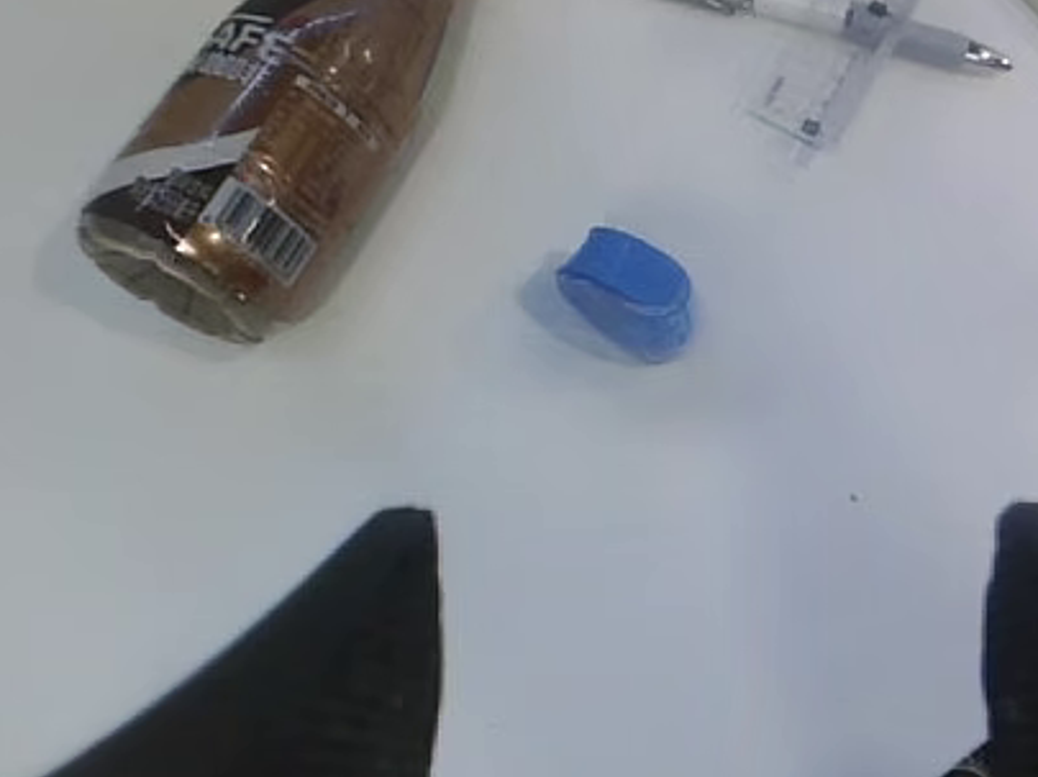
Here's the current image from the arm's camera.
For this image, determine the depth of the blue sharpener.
33.1 cm

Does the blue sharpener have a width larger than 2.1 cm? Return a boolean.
true

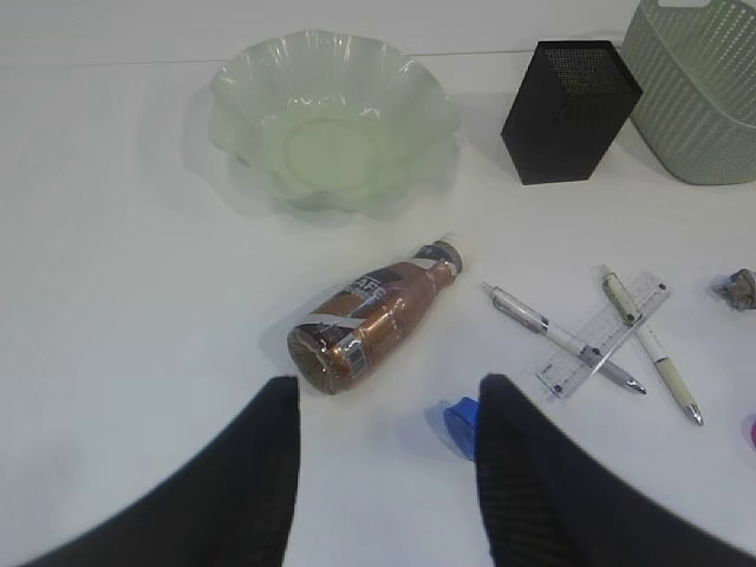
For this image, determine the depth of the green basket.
53.6 cm

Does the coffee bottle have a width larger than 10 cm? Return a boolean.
false

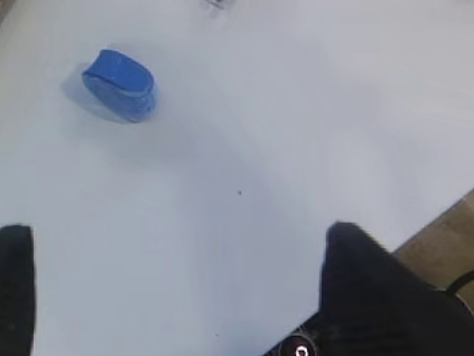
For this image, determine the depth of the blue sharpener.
32.7 cm

